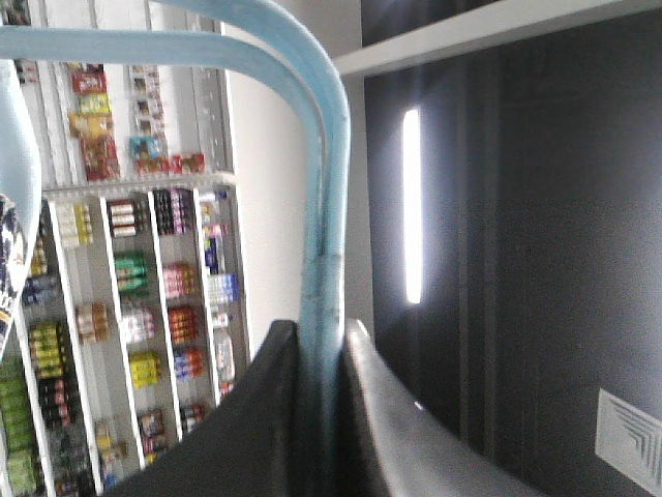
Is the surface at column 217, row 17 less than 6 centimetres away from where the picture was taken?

No.

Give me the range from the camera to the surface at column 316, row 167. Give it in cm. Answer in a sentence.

The surface at column 316, row 167 is at a depth of 11.5 centimetres.

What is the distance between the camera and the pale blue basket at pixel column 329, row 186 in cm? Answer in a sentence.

The depth at the pale blue basket at pixel column 329, row 186 is 11.4 centimetres.

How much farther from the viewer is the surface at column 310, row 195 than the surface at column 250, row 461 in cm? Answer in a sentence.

The distance from the camera to the surface at column 310, row 195 exceeds that to the surface at column 250, row 461 by 5.2 centimetres.

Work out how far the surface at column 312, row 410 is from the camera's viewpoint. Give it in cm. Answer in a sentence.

Relative to the camera, the surface at column 312, row 410 sits at a depth of 10.2 centimetres.

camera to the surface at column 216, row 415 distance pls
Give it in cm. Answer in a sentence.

The camera sees the surface at column 216, row 415 at a depth of 7.7 centimetres.

